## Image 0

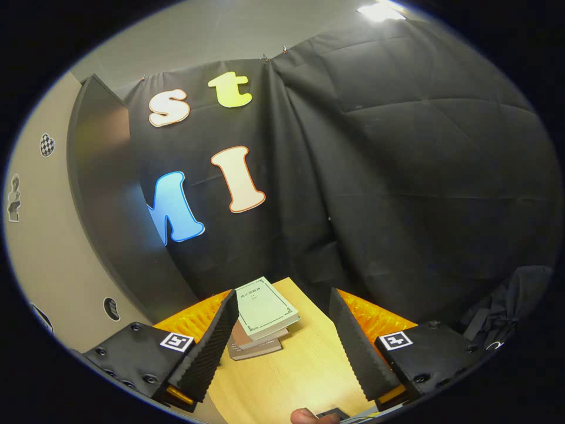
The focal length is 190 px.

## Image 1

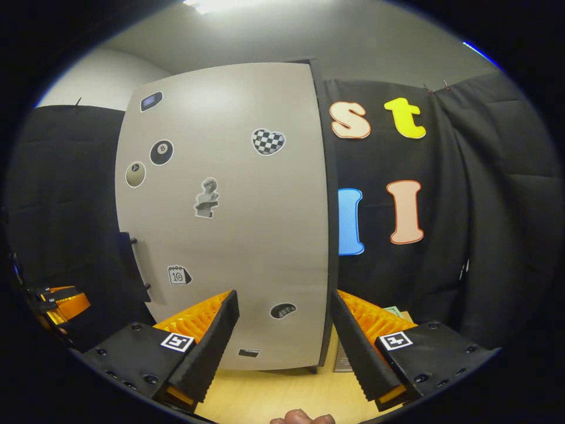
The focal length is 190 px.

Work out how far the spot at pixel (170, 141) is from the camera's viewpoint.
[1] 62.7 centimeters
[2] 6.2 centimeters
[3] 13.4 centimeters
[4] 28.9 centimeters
[4] 28.9 centimeters
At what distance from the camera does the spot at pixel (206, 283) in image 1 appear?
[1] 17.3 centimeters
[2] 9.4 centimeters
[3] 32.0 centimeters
[3] 32.0 centimeters
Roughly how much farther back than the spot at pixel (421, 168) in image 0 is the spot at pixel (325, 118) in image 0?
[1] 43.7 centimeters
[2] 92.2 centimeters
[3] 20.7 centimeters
[3] 20.7 centimeters
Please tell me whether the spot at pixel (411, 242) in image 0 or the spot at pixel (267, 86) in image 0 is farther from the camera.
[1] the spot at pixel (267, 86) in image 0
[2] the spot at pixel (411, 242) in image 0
[1] the spot at pixel (267, 86) in image 0
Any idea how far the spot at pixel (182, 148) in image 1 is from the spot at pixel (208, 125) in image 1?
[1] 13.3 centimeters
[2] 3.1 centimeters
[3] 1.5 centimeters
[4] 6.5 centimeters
[4] 6.5 centimeters
